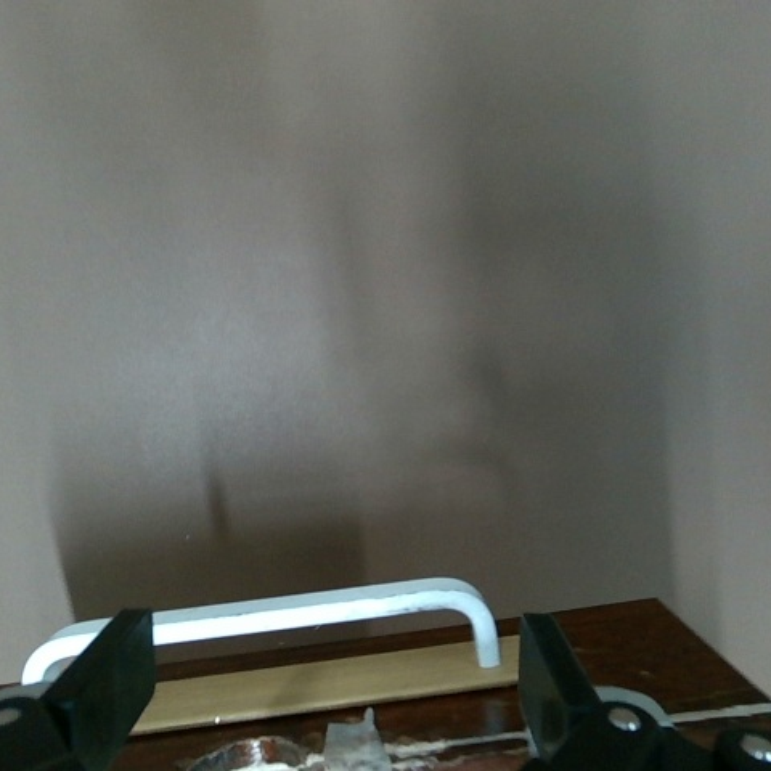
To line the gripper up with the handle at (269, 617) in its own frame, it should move 1.1 inches left and 0.9 inches down.
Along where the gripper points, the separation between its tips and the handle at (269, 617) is 2.1 inches.
